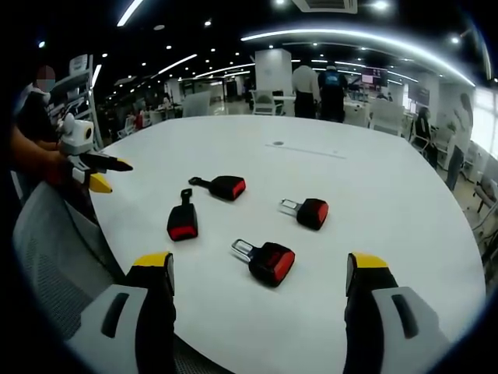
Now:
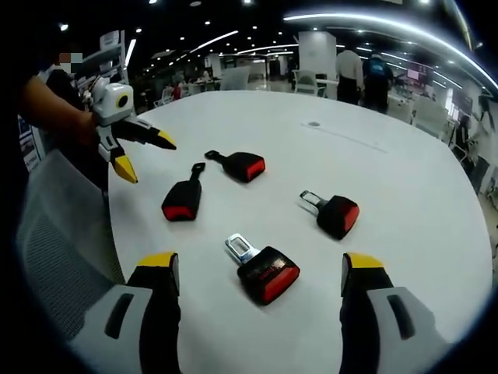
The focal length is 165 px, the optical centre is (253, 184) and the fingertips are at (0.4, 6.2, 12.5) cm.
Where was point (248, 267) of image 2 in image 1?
[256, 260]
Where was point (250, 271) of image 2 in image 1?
[258, 262]
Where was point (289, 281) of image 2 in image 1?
[289, 264]
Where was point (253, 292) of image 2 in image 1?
[264, 278]
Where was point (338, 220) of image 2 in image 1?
[313, 216]
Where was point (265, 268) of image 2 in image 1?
[270, 256]
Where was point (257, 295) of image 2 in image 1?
[268, 280]
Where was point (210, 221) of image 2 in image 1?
[210, 235]
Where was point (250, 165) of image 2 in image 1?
[234, 186]
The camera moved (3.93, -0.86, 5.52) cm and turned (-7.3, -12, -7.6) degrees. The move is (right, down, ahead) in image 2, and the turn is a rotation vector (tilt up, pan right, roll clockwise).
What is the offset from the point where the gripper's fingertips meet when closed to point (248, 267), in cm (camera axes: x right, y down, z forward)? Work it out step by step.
Match in image 1: (256, 260)
Lens distortion: small
Corrected for the turn = (256, 260) rotated by (7.3, 12, 7.6) degrees = (282, 239)
Disparity in x = 282 - 248 = 34 px
Pixels from centre = 282 - 253 = 29 px
Depth = (focal length * move right - pixels from centre * move ahead) / disparity = (165 * 3.93 - 29 * 5.52) / 34 = (648.45 - 160.08) / 34 = 488.37 / 34 = 14.4 cm
Right of the camera: about -0.5 cm
Down from the camera: about 8.0 cm
From the fingertips = (right, down, depth) - fingertips = (-0.5, 8.0, 14.4) - (0.4, 6.2, 12.5) = (-0.9, 1.8, 1.9) cm
If I closed now, would that point be between the fingertips? no
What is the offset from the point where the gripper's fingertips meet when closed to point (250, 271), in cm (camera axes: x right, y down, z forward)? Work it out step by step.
Match in image 1: (258, 262)
Lens distortion: small
Corrected for the turn = (258, 262) rotated by (7.3, 12, 7.6) degrees = (283, 241)
Disparity in x = 283 - 250 = 33 px
Pixels from centre = 283 - 253 = 30 px
Depth = (focal length * move right - pixels from centre * move ahead) / disparity = (165 * 3.93 - 30 * 5.52) / 33 = (648.45 - 165.6) / 33 = 482.85 / 33 = 14.6 cm
Right of the camera: about -0.3 cm
Down from the camera: about 8.6 cm
From the fingertips = (right, down, depth) - fingertips = (-0.3, 8.6, 14.6) - (0.4, 6.2, 12.5) = (-0.7, 2.4, 2.1) cm
If I closed now, would that point be between the fingertips? no
